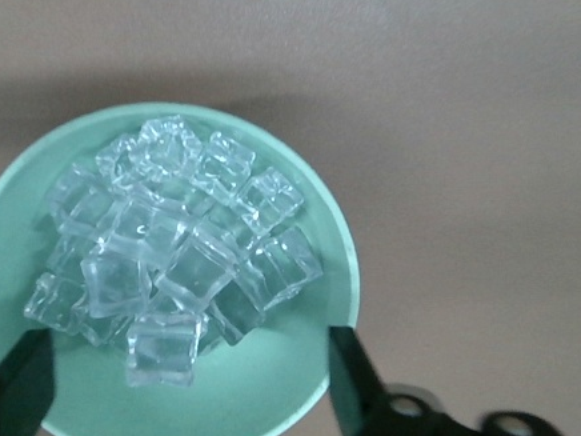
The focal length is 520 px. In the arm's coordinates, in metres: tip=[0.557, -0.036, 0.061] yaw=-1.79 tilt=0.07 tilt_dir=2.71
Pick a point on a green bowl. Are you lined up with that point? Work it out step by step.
Green bowl: at (257, 386)
Where the gripper would land: (196, 296)
Error right in the picture ~ 0.023 m
Error up in the picture ~ -0.031 m
Picture right, in the arm's axes = (cos(yaw), sin(yaw)) = (cos(-1.79), sin(-1.79)) = (-0.217, -0.976)
Picture up, in the arm's axes = (-sin(yaw), cos(yaw)) = (0.976, -0.217)
Move = error right * picture right + error up * picture up = 0.023 * (-0.217, -0.976) + (-0.031) * (0.976, -0.217) = (-0.035, -0.016) m
Goal = tip + move = (0.557, -0.036) + (-0.035, -0.016) = (0.522, -0.052) m
Distance to move = sqrt((-0.035)**2 + (-0.016)**2) = 0.038 m
Lined up (within 0.02 m)? 0.038 >= 0.02, so no
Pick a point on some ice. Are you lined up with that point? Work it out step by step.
Ice: at (160, 339)
Where the gripper would land: (196, 296)
Error right in the picture ~ -0.014 m
Error up in the picture ~ -0.017 m
Picture right, in the arm's axes = (cos(yaw), sin(yaw)) = (cos(-1.79), sin(-1.79)) = (-0.217, -0.976)
Picture up, in the arm's axes = (-sin(yaw), cos(yaw)) = (0.976, -0.217)
Move = error right * picture right + error up * picture up = -0.014 * (-0.217, -0.976) + (-0.017) * (0.976, -0.217) = (-0.014, 0.017) m
Goal = tip + move = (0.557, -0.036) + (-0.014, 0.017) = (0.543, -0.019) m
Distance to move = sqrt((-0.014)**2 + 0.017**2) = 0.022 m
Lined up (within 0.02 m)? 0.022 >= 0.02, so no
